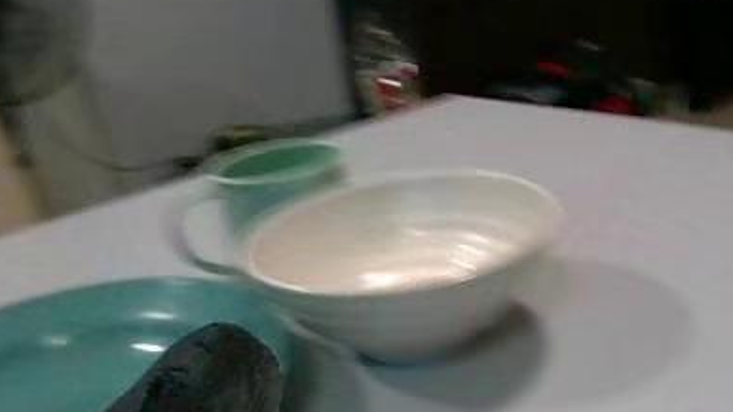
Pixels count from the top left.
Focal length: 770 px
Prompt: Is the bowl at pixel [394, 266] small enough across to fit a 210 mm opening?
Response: Yes

